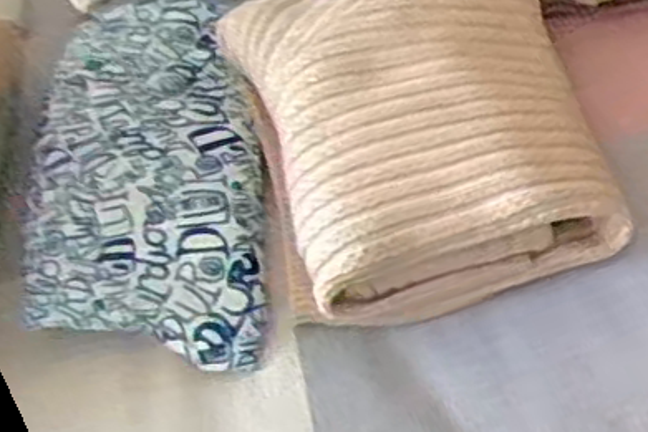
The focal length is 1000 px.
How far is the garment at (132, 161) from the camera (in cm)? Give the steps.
Opposite edges: (196, 0), (196, 366)
Actual size ≈ 22.1 cm
Apparent size = 366 − 0 = 366 px
Depth = focal length × actual size ÷ apparent size = 1000 × 22.1 ÷ 366 = 60.4 cm
